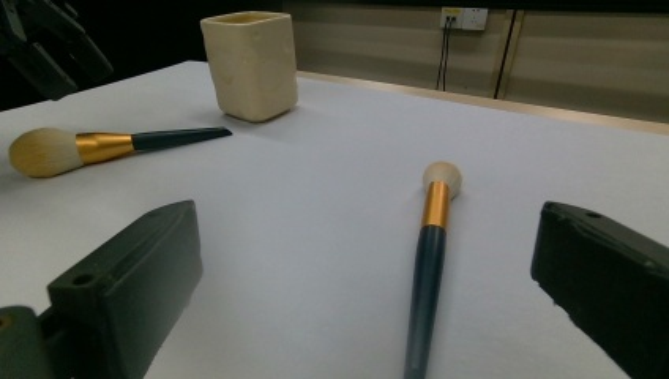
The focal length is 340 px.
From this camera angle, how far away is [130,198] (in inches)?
11.11

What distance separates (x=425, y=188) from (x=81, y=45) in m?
0.360

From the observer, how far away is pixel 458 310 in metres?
0.183

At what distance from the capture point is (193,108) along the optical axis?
0.455 m

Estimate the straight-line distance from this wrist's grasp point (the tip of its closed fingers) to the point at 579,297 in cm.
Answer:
6.1

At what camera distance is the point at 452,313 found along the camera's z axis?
0.181m

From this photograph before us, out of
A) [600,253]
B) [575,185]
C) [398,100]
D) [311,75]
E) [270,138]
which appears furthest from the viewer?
[311,75]

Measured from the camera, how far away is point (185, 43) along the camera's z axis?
3.134 ft

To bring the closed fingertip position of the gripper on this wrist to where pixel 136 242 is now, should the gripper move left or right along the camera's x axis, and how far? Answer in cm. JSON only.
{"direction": "left", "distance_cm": 4.7}

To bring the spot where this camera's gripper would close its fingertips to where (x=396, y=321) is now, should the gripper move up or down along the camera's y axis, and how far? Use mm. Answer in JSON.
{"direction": "down", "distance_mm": 62}

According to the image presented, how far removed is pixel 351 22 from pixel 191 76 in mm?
1156

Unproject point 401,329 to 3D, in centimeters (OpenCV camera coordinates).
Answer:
(3.4, 7.1, 17.4)

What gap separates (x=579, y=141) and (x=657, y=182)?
7.8 cm

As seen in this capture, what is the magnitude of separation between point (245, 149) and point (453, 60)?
1312 mm

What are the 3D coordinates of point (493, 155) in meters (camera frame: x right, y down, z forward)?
(0.149, -0.031, 0.321)

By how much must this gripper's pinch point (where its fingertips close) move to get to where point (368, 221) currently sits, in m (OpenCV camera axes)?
(0.016, 0.017, 0.134)

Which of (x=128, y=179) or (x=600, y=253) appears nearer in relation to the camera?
(x=600, y=253)

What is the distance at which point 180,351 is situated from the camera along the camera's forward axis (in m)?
0.169

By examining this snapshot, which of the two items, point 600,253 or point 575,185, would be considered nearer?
point 600,253

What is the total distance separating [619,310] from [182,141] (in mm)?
369

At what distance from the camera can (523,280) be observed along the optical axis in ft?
0.649

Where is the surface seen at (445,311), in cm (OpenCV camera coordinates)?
(6.0, 6.6, 18.3)

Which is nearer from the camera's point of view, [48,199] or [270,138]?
[48,199]

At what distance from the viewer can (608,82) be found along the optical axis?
122.2 centimetres

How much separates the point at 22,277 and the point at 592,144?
47.5cm

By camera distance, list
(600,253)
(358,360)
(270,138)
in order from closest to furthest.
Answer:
(600,253) → (358,360) → (270,138)

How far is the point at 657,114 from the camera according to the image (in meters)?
1.206
